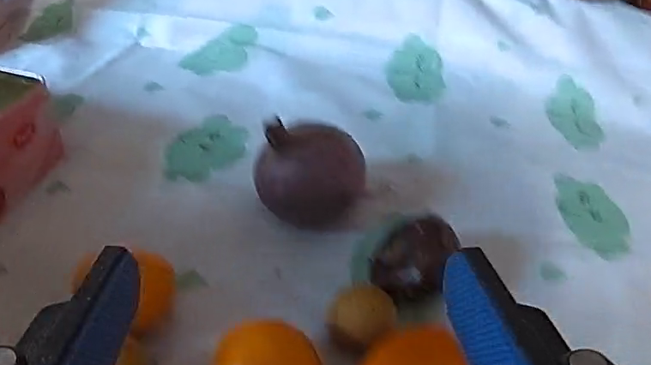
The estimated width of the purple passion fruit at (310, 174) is 2.0 in.
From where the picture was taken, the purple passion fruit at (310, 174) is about 8.9 in away.
